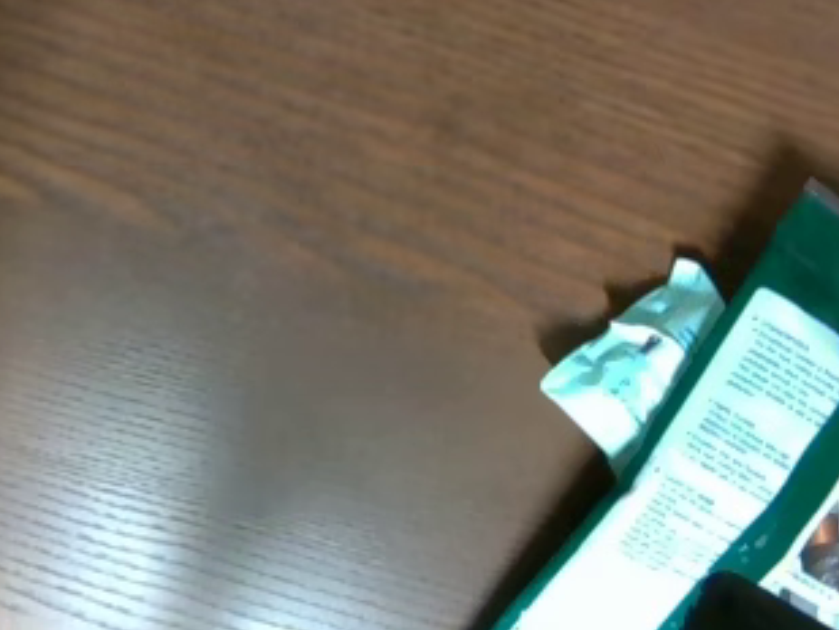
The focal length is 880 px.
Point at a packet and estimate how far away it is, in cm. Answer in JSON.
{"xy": [609, 384], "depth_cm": 35.9}
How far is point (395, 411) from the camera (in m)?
0.384
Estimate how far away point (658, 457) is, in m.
0.345
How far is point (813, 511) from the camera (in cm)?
34.8
